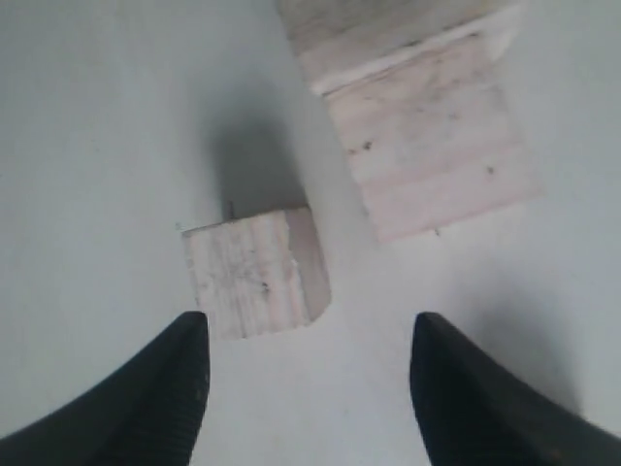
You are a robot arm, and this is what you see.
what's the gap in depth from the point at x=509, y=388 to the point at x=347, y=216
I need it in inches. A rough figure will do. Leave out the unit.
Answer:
6
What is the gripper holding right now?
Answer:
Nothing
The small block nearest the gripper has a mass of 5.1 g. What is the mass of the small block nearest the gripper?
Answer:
The small block nearest the gripper has a mass of 5.1 g.
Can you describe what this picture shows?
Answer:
A blurry view from above shows a small pale pinkish block and larger pale block shapes on a light grey surface, with two dark gripper fingers at the bottom.
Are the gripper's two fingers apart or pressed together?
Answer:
Apart
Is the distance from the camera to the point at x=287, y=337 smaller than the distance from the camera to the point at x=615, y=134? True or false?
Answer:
false
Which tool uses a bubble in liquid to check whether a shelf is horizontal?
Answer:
A spirit level
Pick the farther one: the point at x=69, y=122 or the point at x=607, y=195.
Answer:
point at x=69, y=122
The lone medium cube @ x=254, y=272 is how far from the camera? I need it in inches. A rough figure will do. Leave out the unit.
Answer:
8
